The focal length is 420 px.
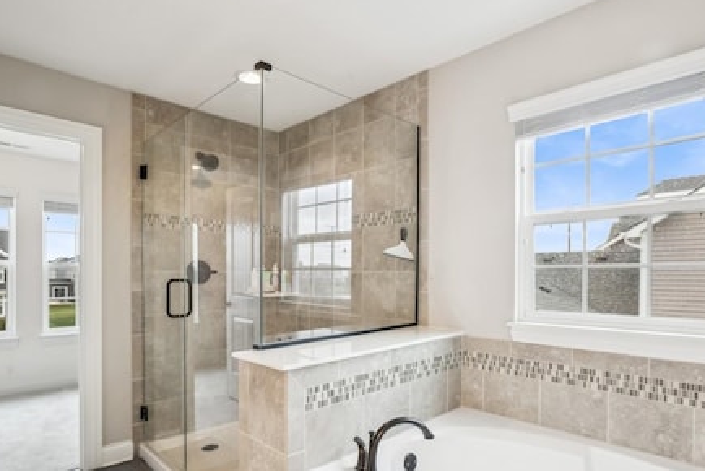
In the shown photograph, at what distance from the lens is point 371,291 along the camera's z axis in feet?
8.65

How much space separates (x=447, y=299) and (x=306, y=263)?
0.92m

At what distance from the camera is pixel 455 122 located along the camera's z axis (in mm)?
2446

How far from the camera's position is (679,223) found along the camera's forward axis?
167 centimetres

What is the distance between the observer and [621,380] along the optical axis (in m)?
1.68

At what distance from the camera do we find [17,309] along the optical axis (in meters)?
4.59

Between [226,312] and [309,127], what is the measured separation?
134cm

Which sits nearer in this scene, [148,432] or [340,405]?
[340,405]

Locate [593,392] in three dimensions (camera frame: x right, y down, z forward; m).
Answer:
(1.08, 0.70, 1.75)

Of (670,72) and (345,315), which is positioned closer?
(670,72)

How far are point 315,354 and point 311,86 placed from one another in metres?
1.67

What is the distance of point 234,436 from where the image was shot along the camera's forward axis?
2.09 metres

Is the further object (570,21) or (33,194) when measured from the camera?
(33,194)

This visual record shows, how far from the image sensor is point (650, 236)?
1750 mm

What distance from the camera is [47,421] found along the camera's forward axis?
142 inches

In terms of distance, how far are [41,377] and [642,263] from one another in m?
5.50

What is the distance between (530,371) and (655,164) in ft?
3.54

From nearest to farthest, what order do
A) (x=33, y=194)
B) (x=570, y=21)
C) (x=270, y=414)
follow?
(x=270, y=414) < (x=570, y=21) < (x=33, y=194)

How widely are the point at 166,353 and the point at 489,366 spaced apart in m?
2.02

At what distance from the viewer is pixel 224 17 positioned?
218 cm

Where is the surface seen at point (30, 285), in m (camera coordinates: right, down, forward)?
(-3.34, 0.55, 4.67)

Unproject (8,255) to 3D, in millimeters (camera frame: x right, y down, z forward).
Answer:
(-3519, 244, 4661)

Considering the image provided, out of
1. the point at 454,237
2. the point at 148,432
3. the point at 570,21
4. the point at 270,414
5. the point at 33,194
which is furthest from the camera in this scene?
the point at 33,194
